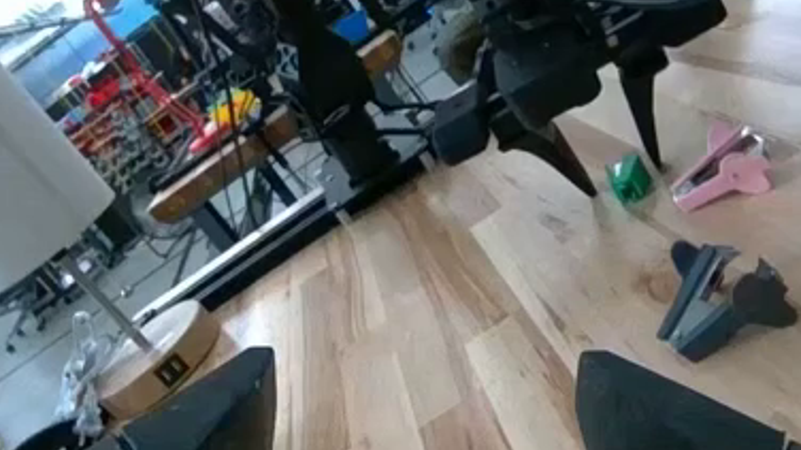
Relative to where the hand is now, is the pink staple remover at (729, 171) left or right? Answer in a sentence.
Answer:
From the hand's current position, the pink staple remover at (729, 171) is to the right.
Give the depth of the pink staple remover at (729, 171) relative to the camera. I need it in cm. Answer in a sentence.
Answer:
The pink staple remover at (729, 171) appears at a camera distance of 38.0 centimeters.
